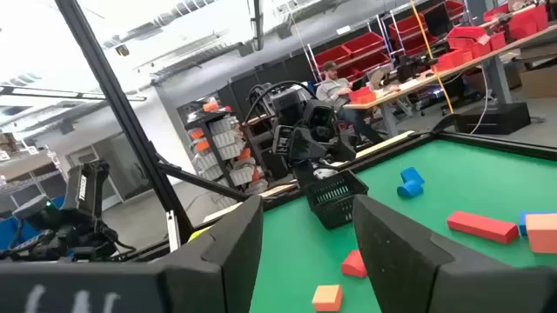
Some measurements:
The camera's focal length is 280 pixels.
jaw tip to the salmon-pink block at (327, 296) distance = 28.0cm
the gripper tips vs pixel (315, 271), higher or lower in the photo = higher
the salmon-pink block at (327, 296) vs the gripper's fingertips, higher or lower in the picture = lower
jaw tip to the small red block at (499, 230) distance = 33.8cm
